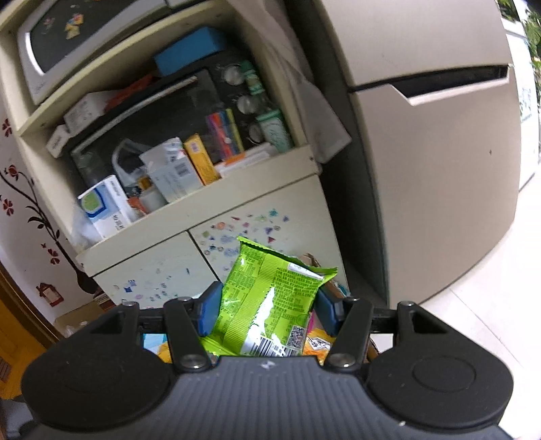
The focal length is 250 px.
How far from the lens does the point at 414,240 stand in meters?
0.440

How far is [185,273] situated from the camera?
0.490m

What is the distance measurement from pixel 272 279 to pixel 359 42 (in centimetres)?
33.9

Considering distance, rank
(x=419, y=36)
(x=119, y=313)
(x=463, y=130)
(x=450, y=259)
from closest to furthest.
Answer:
1. (x=119, y=313)
2. (x=419, y=36)
3. (x=463, y=130)
4. (x=450, y=259)

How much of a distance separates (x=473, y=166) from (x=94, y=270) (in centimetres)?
84.5

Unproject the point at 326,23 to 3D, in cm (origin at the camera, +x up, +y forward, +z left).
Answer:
(28.7, 26.1, -8.3)

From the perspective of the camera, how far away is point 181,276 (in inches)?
19.31

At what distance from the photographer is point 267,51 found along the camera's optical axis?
348mm

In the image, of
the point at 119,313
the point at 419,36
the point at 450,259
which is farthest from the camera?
the point at 450,259

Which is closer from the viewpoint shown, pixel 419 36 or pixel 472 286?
pixel 419 36

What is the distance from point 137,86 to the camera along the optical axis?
0.402m

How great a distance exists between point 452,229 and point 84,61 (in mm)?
836

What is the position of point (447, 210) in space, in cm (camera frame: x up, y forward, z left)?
(3.7, 42.2, -37.0)

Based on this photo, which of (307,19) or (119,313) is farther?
(307,19)

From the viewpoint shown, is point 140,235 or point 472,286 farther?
point 472,286

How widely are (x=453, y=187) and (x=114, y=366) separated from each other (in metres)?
0.556

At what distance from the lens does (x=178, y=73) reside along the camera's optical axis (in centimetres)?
39.6

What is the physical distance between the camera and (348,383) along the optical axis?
4.7 centimetres

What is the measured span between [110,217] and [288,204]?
0.357 m

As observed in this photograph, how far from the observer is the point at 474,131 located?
1.157ft

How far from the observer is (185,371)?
53 millimetres

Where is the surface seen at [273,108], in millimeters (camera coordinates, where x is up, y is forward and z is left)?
(220, 431, -10)

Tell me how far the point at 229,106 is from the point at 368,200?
12.84 inches
